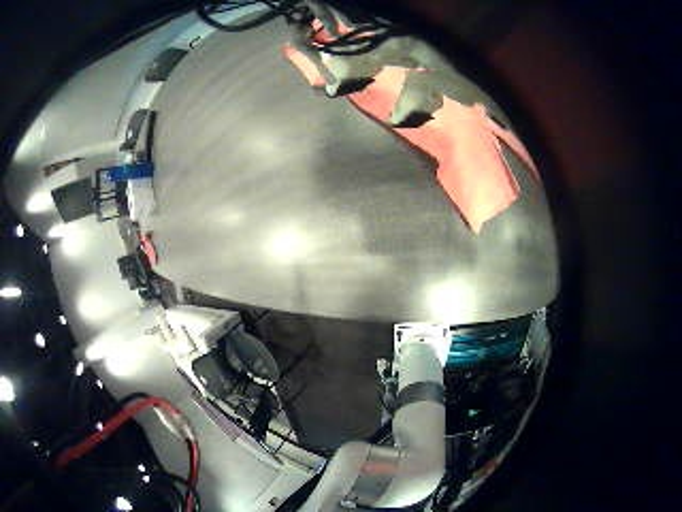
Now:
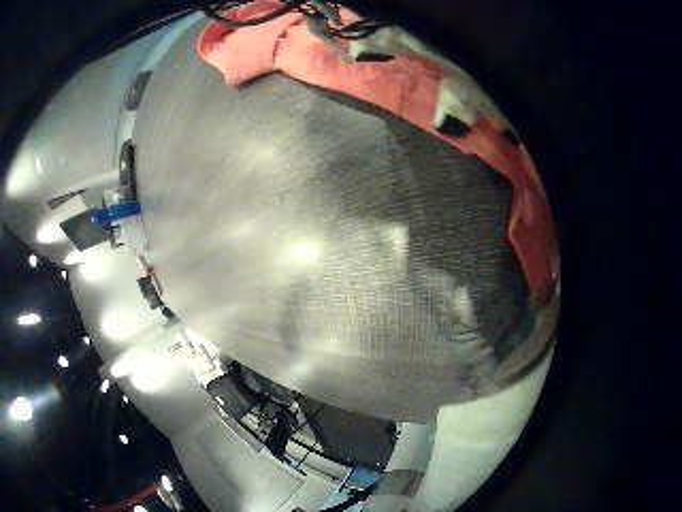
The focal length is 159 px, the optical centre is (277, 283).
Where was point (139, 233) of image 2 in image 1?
[147, 197]
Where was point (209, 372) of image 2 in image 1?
[190, 354]
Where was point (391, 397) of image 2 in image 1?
[399, 295]
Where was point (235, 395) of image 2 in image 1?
[218, 376]
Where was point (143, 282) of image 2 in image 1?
[122, 263]
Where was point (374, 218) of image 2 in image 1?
[387, 180]
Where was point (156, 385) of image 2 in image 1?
[132, 369]
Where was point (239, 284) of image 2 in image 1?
[289, 220]
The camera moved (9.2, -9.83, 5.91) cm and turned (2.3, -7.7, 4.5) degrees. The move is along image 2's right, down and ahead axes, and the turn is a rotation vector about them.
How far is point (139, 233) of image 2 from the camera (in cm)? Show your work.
Match in image 1: (147, 197)
Lens distortion: too large to triangulate
Depth by eye: about 56.3 cm
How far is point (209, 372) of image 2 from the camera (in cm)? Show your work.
Match in image 1: (190, 354)
Lens distortion: too large to triangulate
Depth by eye: about 186.8 cm
